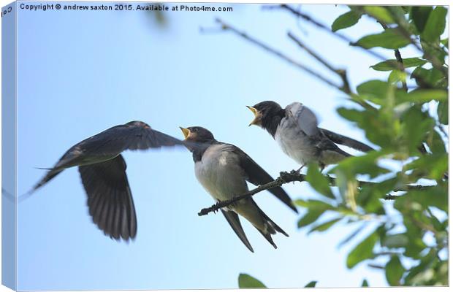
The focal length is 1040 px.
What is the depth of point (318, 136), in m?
1.227
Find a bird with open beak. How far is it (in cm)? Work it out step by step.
Position in the image: (302, 134)
Edges: (247, 106), (370, 150)
Size in pixels = √((370 - 247)² + (150 - 106)²) = 131 px
Actual size ≈ 15.9 cm
Depth = focal length · actual size / size in pixels = 1040 · 15.9 / 131 = 126.2 cm
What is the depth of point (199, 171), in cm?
136.3
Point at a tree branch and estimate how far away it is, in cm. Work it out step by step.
Position in the image: (297, 179)
Edges: (198, 214), (432, 185)
Size in pixels = √((432 - 198)² + (214 - 185)²) = 236 px
Actual size ≈ 25.4 cm
Depth = focal length · actual size / size in pixels = 1040 · 25.4 / 236 = 111.9 cm
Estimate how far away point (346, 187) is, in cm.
68.2
